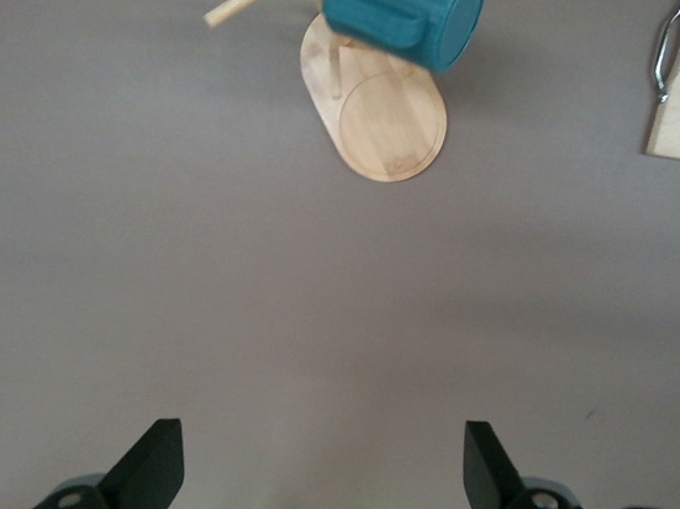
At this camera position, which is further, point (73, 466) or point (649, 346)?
point (73, 466)

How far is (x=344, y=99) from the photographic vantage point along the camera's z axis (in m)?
0.577

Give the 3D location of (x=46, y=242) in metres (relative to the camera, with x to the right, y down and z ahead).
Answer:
(-0.398, -0.016, 0.656)

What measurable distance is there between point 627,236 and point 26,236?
0.790 meters

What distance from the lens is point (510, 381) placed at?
64.0 centimetres

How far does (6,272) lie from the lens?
0.669m

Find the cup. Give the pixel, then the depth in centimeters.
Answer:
[404, 12], 32.8 centimeters

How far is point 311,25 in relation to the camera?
22.27 inches

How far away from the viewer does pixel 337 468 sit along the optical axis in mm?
688

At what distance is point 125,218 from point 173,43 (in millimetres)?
230

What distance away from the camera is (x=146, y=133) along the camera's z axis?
616 mm

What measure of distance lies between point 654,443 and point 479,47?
58.0cm

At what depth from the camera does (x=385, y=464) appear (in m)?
0.680

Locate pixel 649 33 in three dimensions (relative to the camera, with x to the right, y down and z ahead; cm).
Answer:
(35.7, -25.4, 54.4)

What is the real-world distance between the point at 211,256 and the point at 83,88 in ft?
0.862

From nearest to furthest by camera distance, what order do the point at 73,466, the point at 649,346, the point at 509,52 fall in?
the point at 509,52, the point at 649,346, the point at 73,466

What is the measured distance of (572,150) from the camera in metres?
0.577

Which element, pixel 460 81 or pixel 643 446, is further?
pixel 643 446
